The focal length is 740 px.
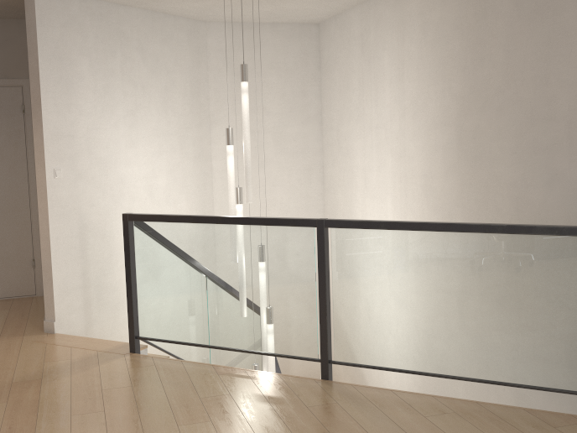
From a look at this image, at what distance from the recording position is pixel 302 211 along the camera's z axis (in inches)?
320

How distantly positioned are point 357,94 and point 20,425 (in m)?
4.29

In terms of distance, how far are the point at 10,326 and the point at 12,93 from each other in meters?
2.32

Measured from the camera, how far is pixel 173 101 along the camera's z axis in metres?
7.22

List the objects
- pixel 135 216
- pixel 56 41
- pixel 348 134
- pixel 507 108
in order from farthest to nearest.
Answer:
pixel 348 134, pixel 56 41, pixel 135 216, pixel 507 108

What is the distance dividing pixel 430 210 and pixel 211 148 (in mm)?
2895

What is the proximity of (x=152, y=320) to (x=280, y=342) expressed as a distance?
1.04m

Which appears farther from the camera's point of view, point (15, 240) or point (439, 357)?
point (15, 240)

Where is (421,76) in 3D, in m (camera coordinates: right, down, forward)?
(1.03, -1.08, 5.73)

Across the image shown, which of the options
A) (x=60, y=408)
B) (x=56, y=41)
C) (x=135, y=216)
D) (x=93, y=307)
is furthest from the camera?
(x=93, y=307)

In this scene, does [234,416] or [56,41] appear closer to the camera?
[234,416]

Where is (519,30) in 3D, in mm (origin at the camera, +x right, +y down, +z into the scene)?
(1395, -1121, 4438)

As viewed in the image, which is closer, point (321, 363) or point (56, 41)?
point (321, 363)

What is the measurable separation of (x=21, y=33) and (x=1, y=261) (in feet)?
7.24

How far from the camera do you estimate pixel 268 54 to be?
7.87m

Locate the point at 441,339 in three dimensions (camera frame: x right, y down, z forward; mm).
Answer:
(877, 703, 4245)

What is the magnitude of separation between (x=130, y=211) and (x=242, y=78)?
170cm

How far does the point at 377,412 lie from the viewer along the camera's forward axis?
4053mm

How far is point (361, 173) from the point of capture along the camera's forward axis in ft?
23.2

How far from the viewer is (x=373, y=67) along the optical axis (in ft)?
21.7

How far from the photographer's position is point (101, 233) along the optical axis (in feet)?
21.0

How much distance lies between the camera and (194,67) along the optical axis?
7500 mm

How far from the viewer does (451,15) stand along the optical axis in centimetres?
522
